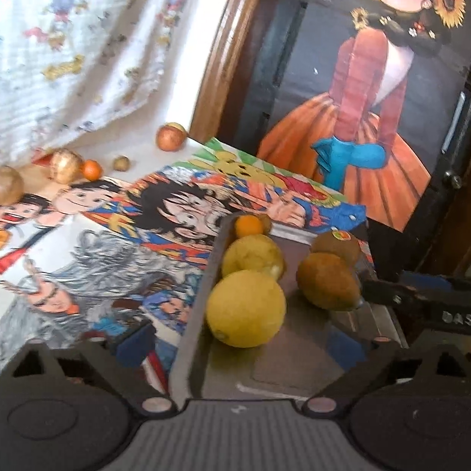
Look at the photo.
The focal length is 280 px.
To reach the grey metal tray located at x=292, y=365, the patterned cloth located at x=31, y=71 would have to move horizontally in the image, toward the right.
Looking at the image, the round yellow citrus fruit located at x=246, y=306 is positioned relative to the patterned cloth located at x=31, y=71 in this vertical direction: down.
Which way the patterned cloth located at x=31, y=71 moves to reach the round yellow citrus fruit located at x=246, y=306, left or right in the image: right.
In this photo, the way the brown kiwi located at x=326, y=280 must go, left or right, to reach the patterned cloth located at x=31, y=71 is left.
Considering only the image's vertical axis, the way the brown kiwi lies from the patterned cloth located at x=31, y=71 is down.
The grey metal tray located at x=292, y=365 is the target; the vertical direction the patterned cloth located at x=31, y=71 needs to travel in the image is down.
